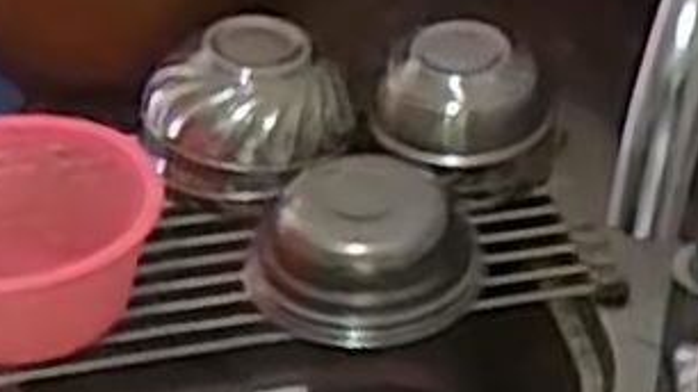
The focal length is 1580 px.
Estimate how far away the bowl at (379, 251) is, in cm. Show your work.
Opposite edges: (246, 261), (483, 261)
Physical size ~ 12.8 cm
Size in pixels = 483 - 246 = 237 px
Distance = focal length * physical size / size in pixels = 1580 * 12.8 / 237 = 85.3 cm
